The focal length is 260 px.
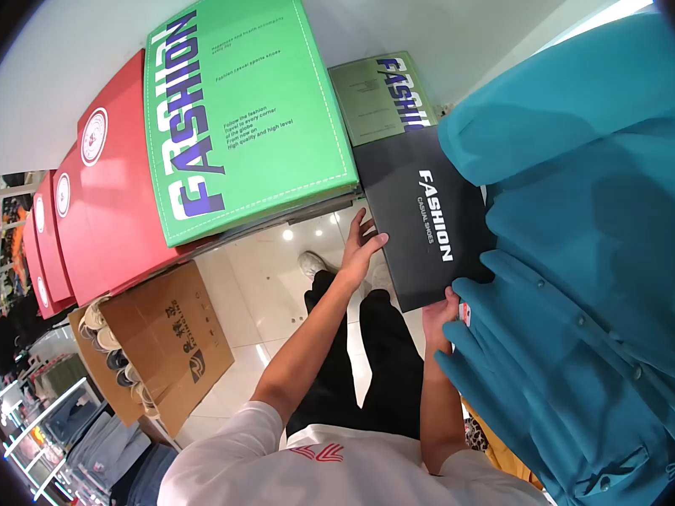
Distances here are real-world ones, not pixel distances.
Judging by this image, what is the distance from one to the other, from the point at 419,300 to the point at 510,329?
0.21 metres

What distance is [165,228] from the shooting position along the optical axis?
0.23 metres

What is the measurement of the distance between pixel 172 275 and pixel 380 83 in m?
1.22

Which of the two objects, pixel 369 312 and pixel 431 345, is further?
pixel 369 312

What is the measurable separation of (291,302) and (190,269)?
2.003ft

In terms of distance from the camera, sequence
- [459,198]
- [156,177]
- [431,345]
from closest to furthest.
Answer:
[156,177], [459,198], [431,345]

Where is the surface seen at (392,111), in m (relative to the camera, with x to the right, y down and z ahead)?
(0.123, -0.323, 0.521)

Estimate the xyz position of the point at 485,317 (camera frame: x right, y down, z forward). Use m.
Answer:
(0.225, 0.097, 0.339)

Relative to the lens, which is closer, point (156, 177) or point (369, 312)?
point (156, 177)

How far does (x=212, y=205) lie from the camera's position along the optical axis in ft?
0.74

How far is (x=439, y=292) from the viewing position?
474 millimetres

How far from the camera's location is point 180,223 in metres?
0.23

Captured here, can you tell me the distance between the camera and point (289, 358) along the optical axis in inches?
15.46

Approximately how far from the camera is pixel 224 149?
214mm

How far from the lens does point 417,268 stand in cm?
47.1

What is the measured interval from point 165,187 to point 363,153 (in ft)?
1.06

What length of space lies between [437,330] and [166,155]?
0.55 m

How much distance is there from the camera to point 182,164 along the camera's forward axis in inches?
8.70

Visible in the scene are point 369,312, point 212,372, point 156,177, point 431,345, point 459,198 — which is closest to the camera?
point 156,177

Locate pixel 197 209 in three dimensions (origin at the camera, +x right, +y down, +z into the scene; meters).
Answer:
(-0.138, -0.043, 0.227)

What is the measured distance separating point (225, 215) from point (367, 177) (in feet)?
0.94

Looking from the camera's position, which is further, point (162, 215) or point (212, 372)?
point (212, 372)

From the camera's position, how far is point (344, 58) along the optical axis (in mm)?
503
